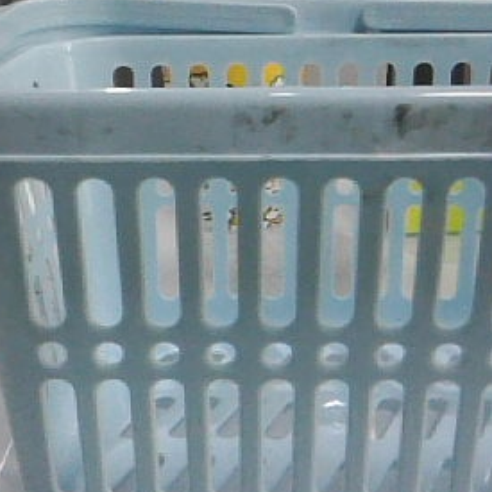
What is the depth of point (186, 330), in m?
0.293
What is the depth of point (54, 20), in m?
0.432
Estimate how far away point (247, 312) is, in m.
0.290
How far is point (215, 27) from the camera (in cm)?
44.6
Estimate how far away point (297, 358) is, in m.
0.297
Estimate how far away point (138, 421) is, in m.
0.310
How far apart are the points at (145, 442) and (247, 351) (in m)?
0.053
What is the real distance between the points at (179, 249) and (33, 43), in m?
0.198
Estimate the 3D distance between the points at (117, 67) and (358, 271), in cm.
22.2
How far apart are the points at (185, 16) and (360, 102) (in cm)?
23.2
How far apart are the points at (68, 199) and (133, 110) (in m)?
0.045
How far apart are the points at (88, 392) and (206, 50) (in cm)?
21.3
